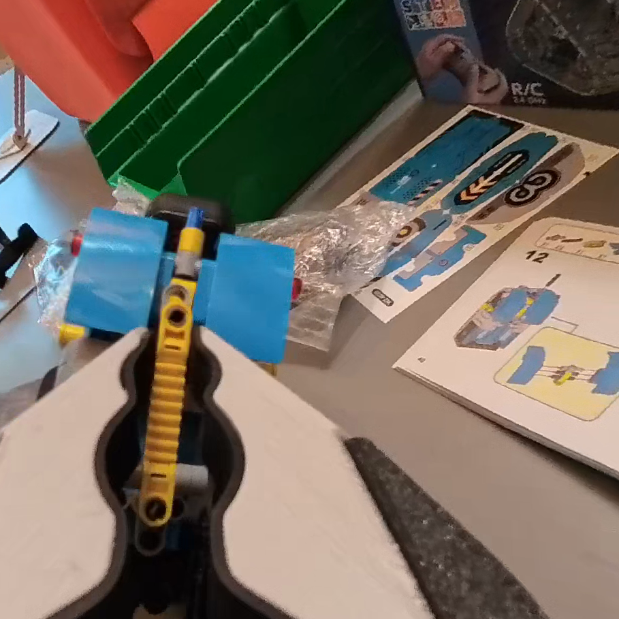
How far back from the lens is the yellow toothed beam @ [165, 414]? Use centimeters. The yellow toothed beam @ [165, 414] sits about 12.6 centimeters away.
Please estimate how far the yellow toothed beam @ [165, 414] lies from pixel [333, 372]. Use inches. Straight line: 9.7 inches.
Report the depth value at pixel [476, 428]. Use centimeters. Depth: 31.0 centimeters.
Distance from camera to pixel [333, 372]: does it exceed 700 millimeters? No.
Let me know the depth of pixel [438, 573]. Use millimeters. Somewhere near 73 millimeters.
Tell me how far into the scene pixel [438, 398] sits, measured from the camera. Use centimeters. 33.0 centimeters or so.
